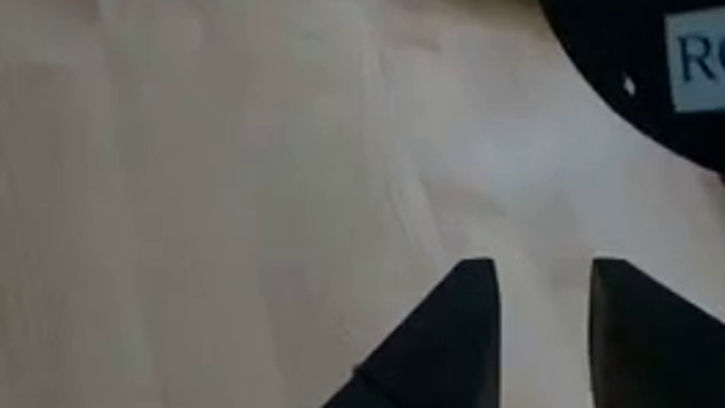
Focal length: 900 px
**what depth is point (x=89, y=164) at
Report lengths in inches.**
13.2 inches

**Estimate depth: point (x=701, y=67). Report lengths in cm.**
8.5 centimetres

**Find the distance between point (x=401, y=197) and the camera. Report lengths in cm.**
39.2 centimetres

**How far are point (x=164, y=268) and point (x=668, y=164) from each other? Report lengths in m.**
0.300 metres

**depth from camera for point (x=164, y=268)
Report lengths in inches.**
12.8 inches

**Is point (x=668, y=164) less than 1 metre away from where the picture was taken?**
yes

